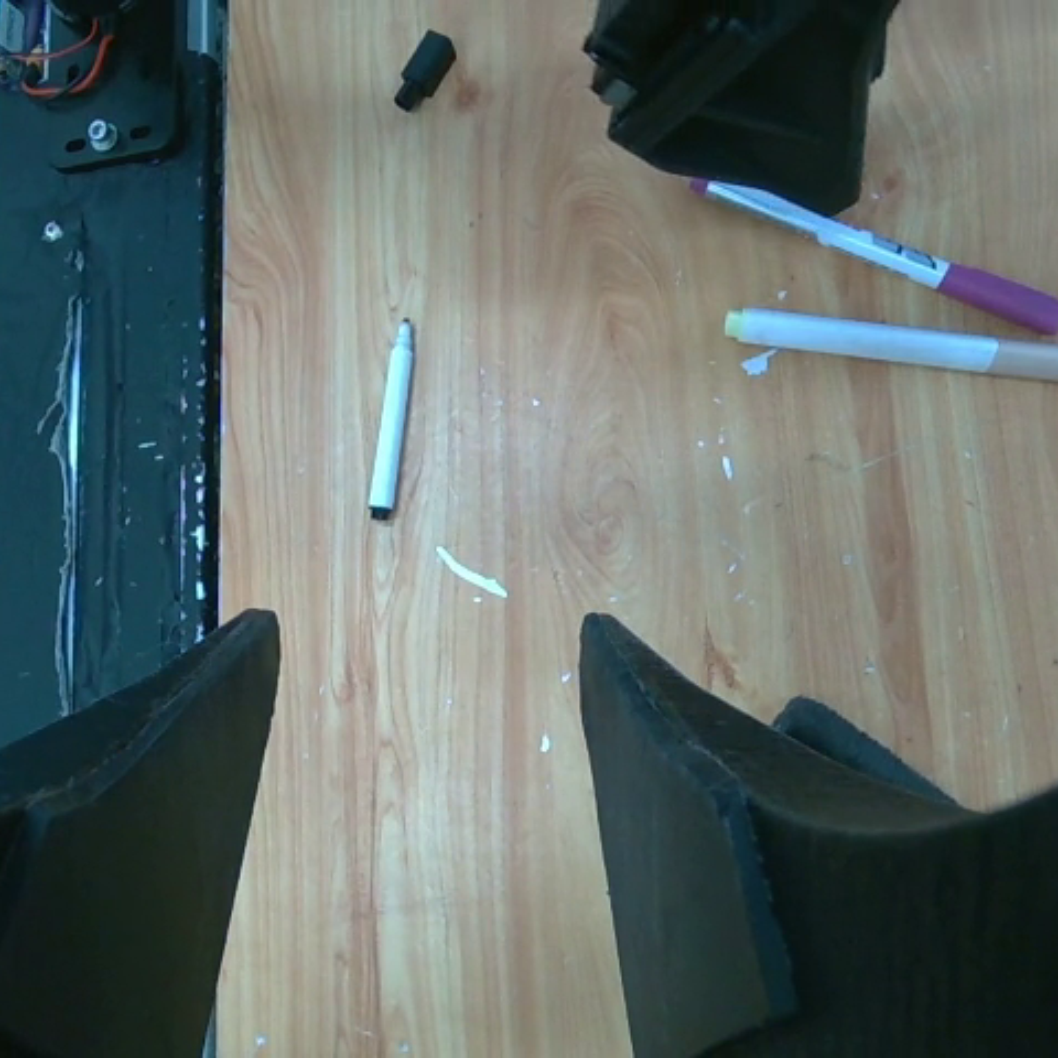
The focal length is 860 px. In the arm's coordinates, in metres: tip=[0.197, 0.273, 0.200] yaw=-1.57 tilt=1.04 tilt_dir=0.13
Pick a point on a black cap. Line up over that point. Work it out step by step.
Black cap: at (433, 60)
Spot straight below the gripper: (544, 649)
Error right in the picture ≈ -0.044 m
Error up in the picture ≈ 0.249 m
Picture right, in the arm's axes = (cos(yaw), sin(yaw)) = (cos(-1.57), sin(-1.57)) = (0.001, -1.000)
Picture up, in the arm's axes = (-sin(yaw), cos(yaw)) = (1.000, 0.001)
Move = error right × picture right + error up × picture up = -0.044 × (0.001, -1.000) + 0.249 × (1.000, 0.001) = (0.249, 0.044) m
Target = tip + move = (0.197, 0.273) + (0.249, 0.044) = (0.446, 0.317) m
Length of the move = √(0.249² + 0.044²) = 0.253 m
Lined up before the move (within 0.02 m)? 0.253 ≥ 0.02, so no
